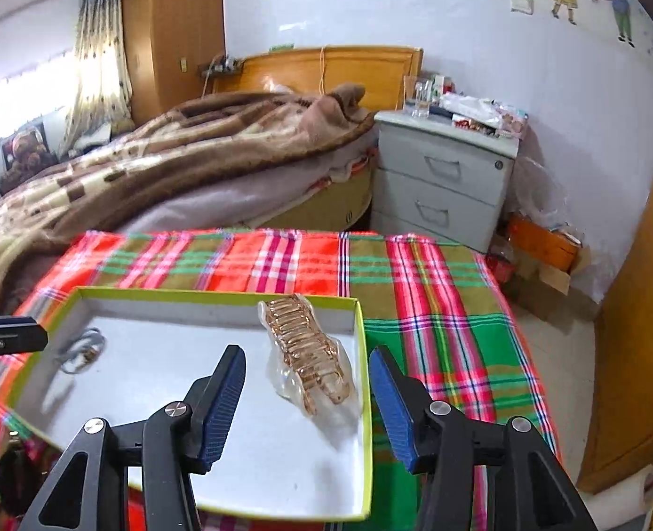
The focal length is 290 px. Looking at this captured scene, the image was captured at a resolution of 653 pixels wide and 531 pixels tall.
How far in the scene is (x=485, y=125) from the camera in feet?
2.255

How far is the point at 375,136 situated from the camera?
836mm

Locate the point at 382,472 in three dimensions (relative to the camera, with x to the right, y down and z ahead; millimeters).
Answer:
(36, 123, 139)

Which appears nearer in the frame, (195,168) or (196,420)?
(196,420)

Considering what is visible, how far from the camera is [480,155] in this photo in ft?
2.029

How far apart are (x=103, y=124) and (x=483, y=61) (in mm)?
2633

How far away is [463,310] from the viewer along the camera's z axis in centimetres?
24.6

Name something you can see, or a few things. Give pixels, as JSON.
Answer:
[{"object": "tray", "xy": [366, 388]}]

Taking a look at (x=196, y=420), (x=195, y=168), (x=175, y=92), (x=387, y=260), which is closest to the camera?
(x=196, y=420)

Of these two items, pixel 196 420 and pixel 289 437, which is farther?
pixel 289 437

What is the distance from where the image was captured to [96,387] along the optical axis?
0.164m

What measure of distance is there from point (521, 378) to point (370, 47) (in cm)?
128.6

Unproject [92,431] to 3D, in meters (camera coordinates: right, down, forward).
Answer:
(-0.065, 0.046, 0.051)

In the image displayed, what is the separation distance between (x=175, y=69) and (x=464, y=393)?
85.25 inches

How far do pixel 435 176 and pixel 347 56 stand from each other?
0.787m

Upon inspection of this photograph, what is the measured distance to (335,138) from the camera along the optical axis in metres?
0.708

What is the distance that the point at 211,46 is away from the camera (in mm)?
1497

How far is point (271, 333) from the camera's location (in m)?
0.171
